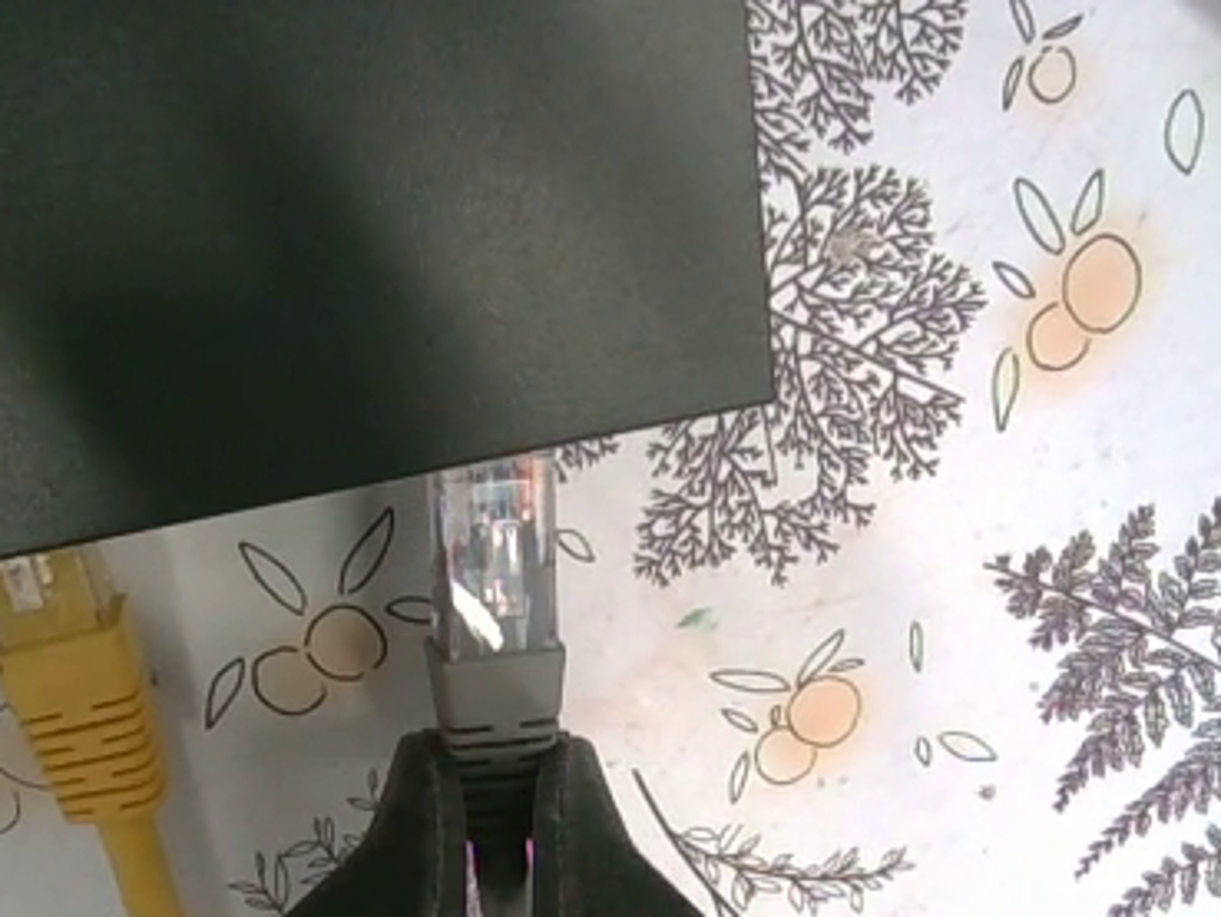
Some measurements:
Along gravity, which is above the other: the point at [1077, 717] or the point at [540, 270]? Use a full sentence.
The one that's higher is the point at [540, 270].

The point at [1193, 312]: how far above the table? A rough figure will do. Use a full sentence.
Relative to the table, the height of the point at [1193, 312] is 0 centimetres.

